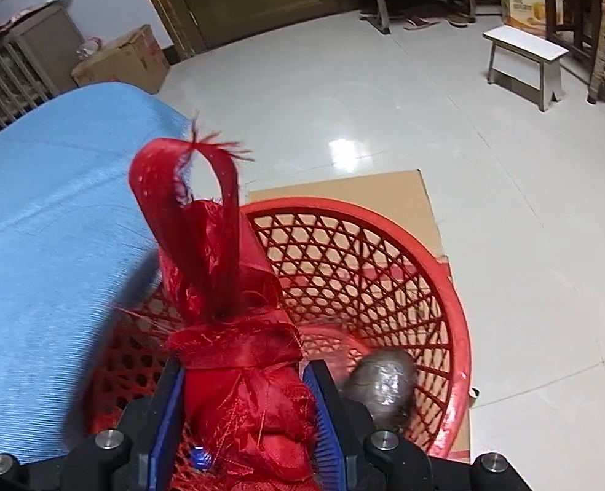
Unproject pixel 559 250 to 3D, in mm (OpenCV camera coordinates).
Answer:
(649, 1, 789)

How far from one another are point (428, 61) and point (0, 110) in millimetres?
2339

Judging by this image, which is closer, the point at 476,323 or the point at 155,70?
the point at 476,323

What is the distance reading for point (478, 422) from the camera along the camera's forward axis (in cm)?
60.8

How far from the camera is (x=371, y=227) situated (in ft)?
0.812

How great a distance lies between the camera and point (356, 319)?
31.8 cm

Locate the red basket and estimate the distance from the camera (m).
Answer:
[420, 278], 0.226 m

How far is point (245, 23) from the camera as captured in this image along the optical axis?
219.4 centimetres

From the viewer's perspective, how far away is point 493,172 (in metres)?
1.001

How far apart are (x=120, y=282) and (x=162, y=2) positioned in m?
2.481

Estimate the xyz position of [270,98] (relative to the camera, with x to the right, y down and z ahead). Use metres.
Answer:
(-0.123, -0.653, 1.581)

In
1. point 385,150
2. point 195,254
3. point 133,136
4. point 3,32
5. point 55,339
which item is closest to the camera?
point 195,254

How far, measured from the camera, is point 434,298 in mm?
212

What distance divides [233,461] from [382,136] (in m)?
1.246

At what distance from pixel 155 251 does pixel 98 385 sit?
0.098m

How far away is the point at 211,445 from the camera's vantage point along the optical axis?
0.087 meters

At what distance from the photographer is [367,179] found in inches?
18.01

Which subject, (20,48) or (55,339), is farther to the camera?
(20,48)
